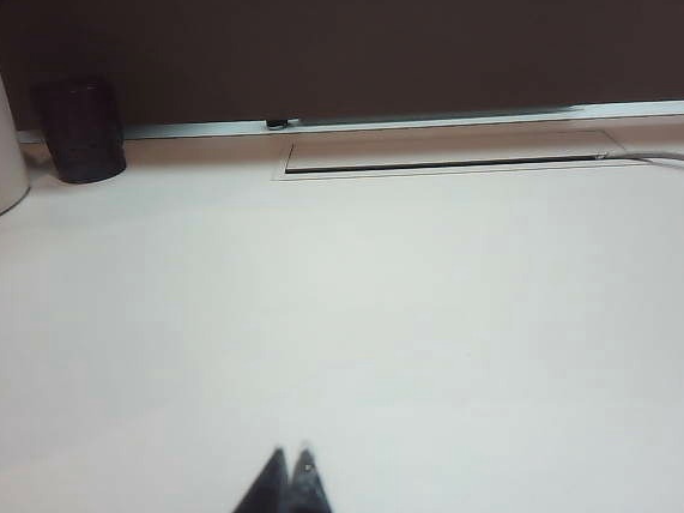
1. Identify whichever of point (117, 181) and point (191, 235) lies farther from the camera.
point (117, 181)
2. Identify whichever of point (562, 500) and point (64, 332) lies farther from the camera.
point (64, 332)
3. Identify whichever of point (43, 390) and point (221, 458) lies farther from the camera.
point (43, 390)
4. For this image, is point (363, 464) less than 40 cm away from the camera?
Yes
5. Work out how far point (191, 235) is from point (562, 500). I need it in cm. Digits only.
36.5
6. What distance separates point (363, 464) from point (64, 332)? I need it in cm. Digits only.
23.7
7. Distance between point (43, 390) and point (221, 458) please
I need it in cm. Digits only.
13.2
